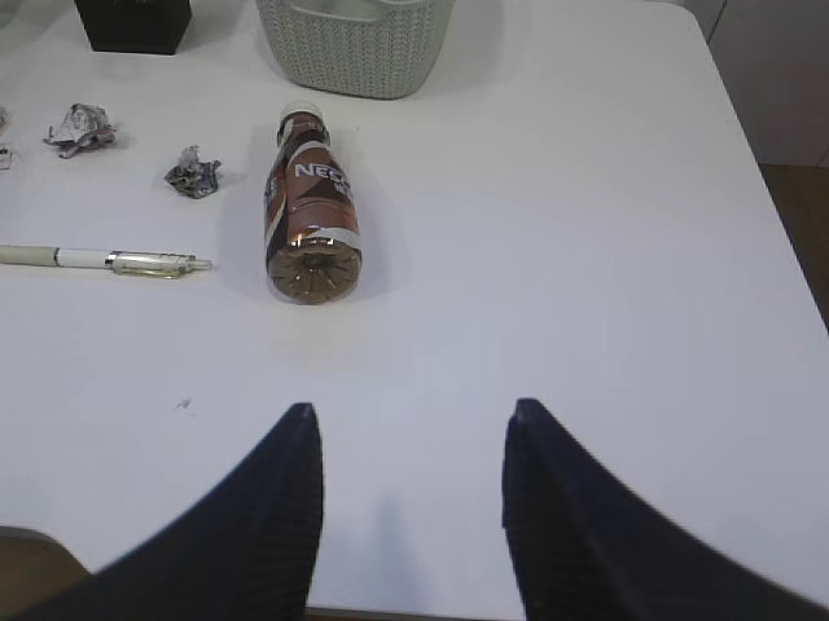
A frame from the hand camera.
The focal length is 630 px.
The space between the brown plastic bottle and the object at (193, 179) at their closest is 5cm.
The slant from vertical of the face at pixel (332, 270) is 3 degrees.
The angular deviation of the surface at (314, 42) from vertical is 10 degrees.
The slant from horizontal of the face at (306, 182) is 5 degrees.
